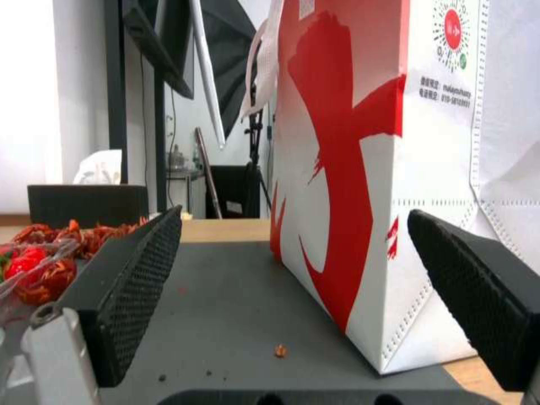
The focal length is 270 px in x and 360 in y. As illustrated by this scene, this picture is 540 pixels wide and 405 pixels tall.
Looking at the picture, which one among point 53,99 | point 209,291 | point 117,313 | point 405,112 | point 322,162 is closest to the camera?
point 117,313

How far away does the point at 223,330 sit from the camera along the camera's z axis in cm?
26.1

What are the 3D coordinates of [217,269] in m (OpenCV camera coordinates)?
(-0.081, 0.073, 0.407)

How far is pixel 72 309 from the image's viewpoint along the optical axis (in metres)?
0.068

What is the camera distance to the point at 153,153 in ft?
4.190

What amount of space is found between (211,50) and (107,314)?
1323mm

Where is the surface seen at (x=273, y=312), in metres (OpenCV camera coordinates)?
(0.002, 0.087, 0.292)

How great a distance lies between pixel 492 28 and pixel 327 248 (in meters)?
0.174

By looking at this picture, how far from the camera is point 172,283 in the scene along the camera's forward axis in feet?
1.178

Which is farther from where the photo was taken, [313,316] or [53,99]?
[53,99]

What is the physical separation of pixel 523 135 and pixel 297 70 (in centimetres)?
20.2

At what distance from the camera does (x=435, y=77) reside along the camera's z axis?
0.178 m

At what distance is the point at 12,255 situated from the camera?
1.026ft

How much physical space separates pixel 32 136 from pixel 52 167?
6.7cm

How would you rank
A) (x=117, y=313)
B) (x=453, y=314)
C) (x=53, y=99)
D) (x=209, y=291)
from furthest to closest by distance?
(x=53, y=99)
(x=209, y=291)
(x=453, y=314)
(x=117, y=313)

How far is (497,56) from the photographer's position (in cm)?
19.4

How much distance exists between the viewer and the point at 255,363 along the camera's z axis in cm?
21.9

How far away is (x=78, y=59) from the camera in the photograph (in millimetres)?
773

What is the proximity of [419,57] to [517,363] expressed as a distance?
145 millimetres

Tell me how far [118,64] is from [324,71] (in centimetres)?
81.4

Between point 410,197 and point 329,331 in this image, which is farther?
point 329,331

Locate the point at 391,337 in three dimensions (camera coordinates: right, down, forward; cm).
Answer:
(8.3, 6.9, 18.8)

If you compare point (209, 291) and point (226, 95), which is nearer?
point (209, 291)
